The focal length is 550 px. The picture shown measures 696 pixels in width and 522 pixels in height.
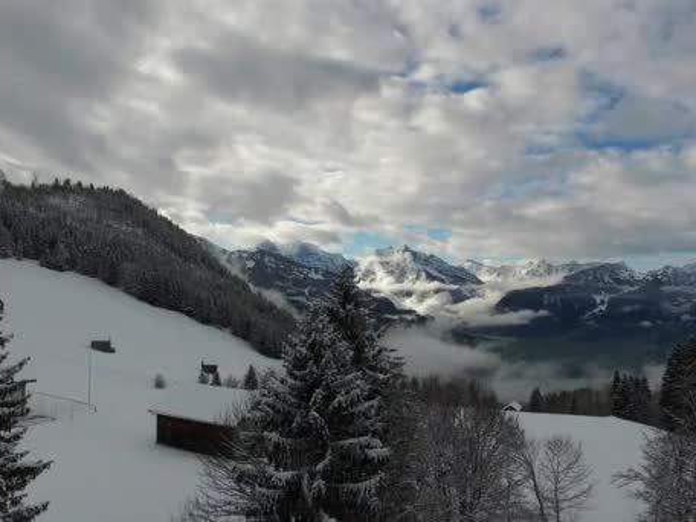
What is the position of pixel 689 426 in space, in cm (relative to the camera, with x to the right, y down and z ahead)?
(1348, 655, 2174)

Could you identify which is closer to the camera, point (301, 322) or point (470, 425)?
point (301, 322)

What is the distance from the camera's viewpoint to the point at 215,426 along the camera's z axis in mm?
44397

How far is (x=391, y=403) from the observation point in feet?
72.7

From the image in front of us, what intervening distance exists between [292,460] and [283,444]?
2.03 feet

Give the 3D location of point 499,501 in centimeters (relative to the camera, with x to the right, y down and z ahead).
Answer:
(759, 1201, 2757)

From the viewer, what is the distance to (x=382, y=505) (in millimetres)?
20139

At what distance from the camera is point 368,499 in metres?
17.6

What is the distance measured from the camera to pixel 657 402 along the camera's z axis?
75391 mm

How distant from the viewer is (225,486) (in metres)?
21.8

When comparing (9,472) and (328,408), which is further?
(328,408)

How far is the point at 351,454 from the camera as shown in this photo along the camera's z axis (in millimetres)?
17684

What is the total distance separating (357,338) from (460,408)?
12099 mm

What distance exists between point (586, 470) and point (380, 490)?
24.6m

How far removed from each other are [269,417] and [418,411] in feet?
30.2

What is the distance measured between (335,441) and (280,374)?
2867 millimetres

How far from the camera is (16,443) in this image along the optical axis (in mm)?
13630

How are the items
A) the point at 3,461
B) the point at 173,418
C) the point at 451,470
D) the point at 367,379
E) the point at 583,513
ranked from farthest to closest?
1. the point at 173,418
2. the point at 583,513
3. the point at 451,470
4. the point at 367,379
5. the point at 3,461

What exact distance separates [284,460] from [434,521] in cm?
1005

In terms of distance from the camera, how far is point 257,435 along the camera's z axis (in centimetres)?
1802

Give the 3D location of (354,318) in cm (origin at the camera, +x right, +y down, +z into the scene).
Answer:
(27, 222, 2136)

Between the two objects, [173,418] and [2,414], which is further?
[173,418]

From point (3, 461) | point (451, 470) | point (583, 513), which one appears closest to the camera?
point (3, 461)
